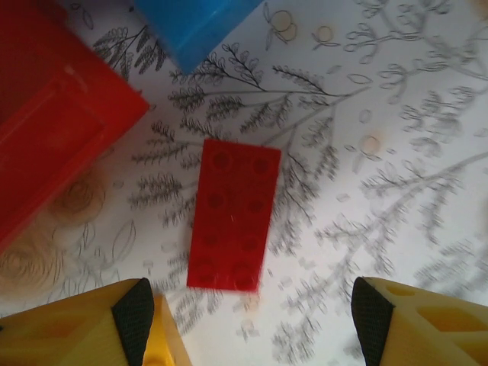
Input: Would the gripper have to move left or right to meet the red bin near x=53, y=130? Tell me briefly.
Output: Easy: left.
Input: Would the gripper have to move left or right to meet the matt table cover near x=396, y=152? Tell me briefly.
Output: Easy: right.
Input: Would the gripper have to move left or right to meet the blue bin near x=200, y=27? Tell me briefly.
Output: Easy: left.
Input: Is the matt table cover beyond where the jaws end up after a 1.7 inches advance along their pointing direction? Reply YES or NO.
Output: YES
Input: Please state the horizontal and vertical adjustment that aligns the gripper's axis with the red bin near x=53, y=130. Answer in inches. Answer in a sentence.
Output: Aligning the claw with the red bin near x=53, y=130 in the end effector's frame takes 2.5 inches to the left and 1.8 inches up.
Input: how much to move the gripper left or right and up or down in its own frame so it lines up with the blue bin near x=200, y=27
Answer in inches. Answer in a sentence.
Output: Shift 0.6 inches to the left and 3.0 inches up.
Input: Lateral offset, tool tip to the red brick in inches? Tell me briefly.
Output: Maybe 0.3 inches to the left.
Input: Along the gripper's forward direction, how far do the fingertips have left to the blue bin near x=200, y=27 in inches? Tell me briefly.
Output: 0.7 inches more.
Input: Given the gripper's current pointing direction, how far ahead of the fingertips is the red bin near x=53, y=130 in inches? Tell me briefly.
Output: Roughly 0.8 inches.
